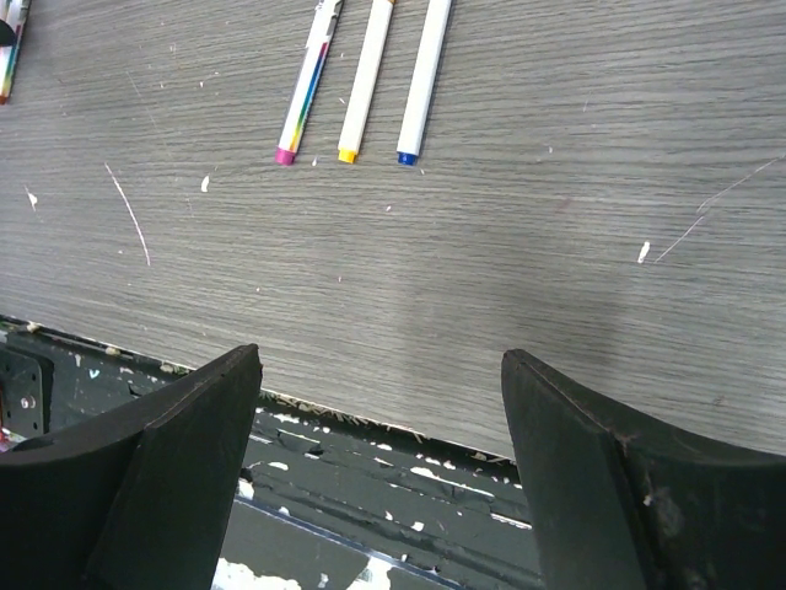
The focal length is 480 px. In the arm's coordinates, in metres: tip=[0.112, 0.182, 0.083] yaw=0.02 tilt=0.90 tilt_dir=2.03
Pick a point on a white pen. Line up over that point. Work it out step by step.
White pen: pixel (372, 49)
Spot straight below the gripper: (463, 326)
Gap right in the picture ≈ -0.042 m
Gap up in the picture ≈ 0.125 m
Picture right, in the arm's axes = (cos(yaw), sin(yaw)) = (cos(0.02), sin(0.02)) = (1.000, 0.020)
Picture up, in the arm's axes = (-sin(yaw), cos(yaw)) = (-0.020, 1.000)
Move = gap right · picture right + gap up · picture up = -0.042 · (1.000, 0.020) + 0.125 · (-0.020, 1.000) = (-0.045, 0.124) m
Goal = tip + move = (0.112, 0.182) + (-0.045, 0.124) = (0.067, 0.306) m
Length of the move = √((-0.045)² + 0.124²) = 0.132 m
Already lined up (within 0.02 m)? 0.132 ≥ 0.02, so no
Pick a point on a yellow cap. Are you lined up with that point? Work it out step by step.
Yellow cap: pixel (348, 156)
Spot straight below the gripper: (463, 326)
Gap right in the picture ≈ -0.055 m
Gap up in the picture ≈ 0.079 m
Picture right, in the arm's axes = (cos(yaw), sin(yaw)) = (cos(0.02), sin(0.02)) = (1.000, 0.020)
Picture up, in the arm's axes = (-sin(yaw), cos(yaw)) = (-0.020, 1.000)
Move = gap right · picture right + gap up · picture up = -0.055 · (1.000, 0.020) + 0.079 · (-0.020, 1.000) = (-0.057, 0.078) m
Goal = tip + move = (0.112, 0.182) + (-0.057, 0.078) = (0.055, 0.260) m
Length of the move = √((-0.057)² + 0.078²) = 0.097 m
Lined up (within 0.02 m)? 0.097 ≥ 0.02, so no
